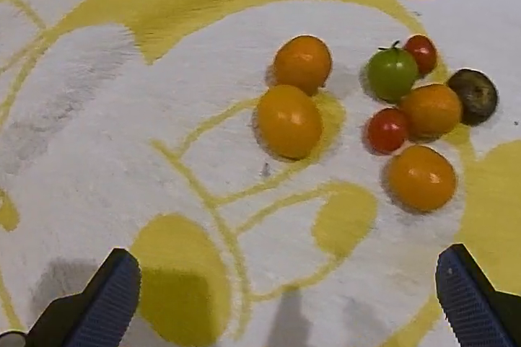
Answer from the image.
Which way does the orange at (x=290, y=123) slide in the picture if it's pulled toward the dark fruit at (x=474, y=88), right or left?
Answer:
right
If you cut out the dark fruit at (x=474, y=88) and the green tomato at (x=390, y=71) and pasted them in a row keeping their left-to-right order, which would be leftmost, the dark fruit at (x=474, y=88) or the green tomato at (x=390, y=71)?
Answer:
the green tomato
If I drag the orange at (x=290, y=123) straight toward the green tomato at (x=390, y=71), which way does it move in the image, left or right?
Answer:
right
